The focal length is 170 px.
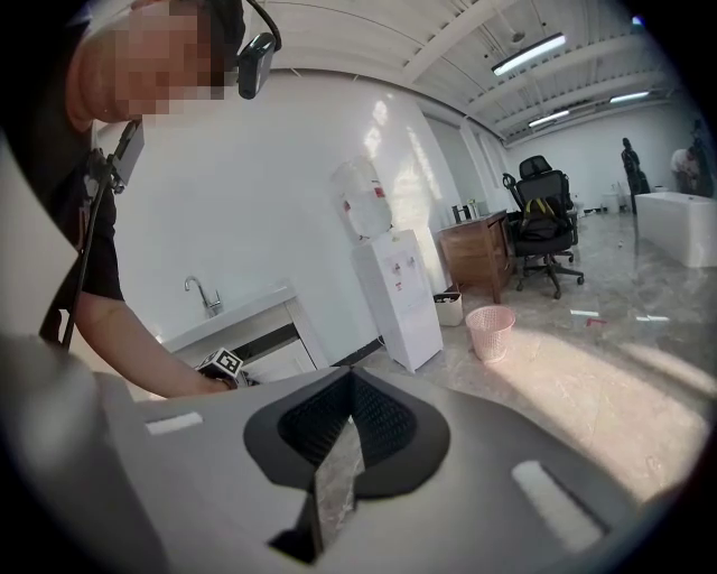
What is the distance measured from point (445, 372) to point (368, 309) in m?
0.717

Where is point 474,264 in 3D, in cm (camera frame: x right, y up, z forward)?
(107.7, 19.1, 133.1)

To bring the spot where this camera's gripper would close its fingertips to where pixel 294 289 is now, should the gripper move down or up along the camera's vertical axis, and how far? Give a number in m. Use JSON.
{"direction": "up", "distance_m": 0.036}

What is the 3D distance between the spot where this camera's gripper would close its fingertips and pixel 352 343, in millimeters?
1259

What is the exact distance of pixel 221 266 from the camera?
2.943ft

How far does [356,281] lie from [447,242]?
0.967 m

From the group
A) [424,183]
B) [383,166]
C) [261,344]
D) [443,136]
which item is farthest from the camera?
[443,136]

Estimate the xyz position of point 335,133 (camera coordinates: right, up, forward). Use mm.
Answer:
(-162, 1308, 1174)

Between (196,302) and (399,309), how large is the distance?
1.240 m

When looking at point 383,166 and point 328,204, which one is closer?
point 328,204

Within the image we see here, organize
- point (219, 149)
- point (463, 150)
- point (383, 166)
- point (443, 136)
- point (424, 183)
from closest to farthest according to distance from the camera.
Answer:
point (219, 149)
point (383, 166)
point (424, 183)
point (443, 136)
point (463, 150)

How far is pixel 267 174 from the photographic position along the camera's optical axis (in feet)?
3.225

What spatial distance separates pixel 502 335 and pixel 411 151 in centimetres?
193.2

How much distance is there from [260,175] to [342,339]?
1329 millimetres

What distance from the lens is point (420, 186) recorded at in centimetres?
158.5

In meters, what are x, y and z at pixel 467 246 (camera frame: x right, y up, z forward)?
(0.998, 0.346, 1.313)

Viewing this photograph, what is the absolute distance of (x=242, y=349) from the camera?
22.36 inches

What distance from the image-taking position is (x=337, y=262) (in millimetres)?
1226

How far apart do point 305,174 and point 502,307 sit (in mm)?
1600

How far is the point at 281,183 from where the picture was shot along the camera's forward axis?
1032mm

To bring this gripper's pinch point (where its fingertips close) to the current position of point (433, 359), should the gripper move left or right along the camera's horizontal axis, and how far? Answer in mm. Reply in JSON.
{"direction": "right", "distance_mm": 546}

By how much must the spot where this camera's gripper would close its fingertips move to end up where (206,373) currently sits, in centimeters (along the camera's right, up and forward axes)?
(-31.7, -14.2, 17.0)

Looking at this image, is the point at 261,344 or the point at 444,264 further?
the point at 444,264

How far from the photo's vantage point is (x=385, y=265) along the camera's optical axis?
2.859ft

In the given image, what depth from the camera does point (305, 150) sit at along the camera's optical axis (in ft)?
3.549

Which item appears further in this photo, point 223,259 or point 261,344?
point 223,259

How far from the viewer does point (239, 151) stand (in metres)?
0.879
